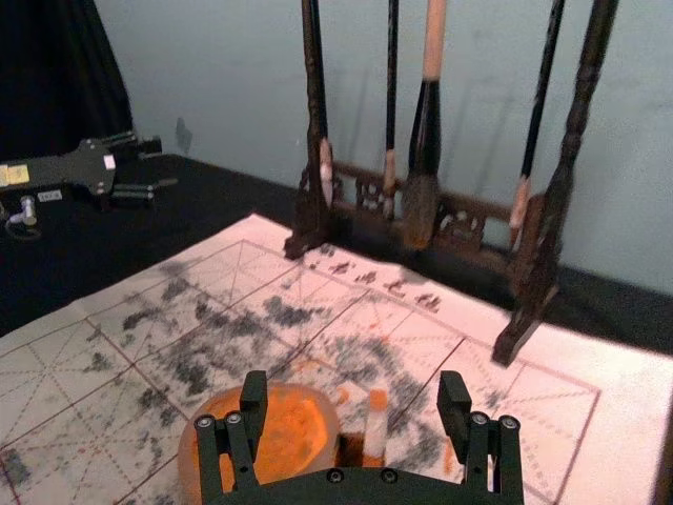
The small dark holder located at (349, 453) is how far from point (633, 411) in metres? Reply in plain English.

Close to 0.193 m.

Depth order question: does point (516, 119) come after the small dark holder located at (349, 453) going away from the camera?

yes

How much farther into the scene does point (192, 216) lie than point (655, 113) in metres? Reply in plain English.

The gap is 0.263 m.

Camera-to-point (640, 423) range in metres? Reply in plain English.

Roughly 0.263 m from the viewpoint.

For this image, is point (633, 411) less than 0.41 m away from the camera?

yes

How far is point (603, 423) from me, looking through this camera in metres? Reply in plain English.

Roughly 0.266 m from the viewpoint.

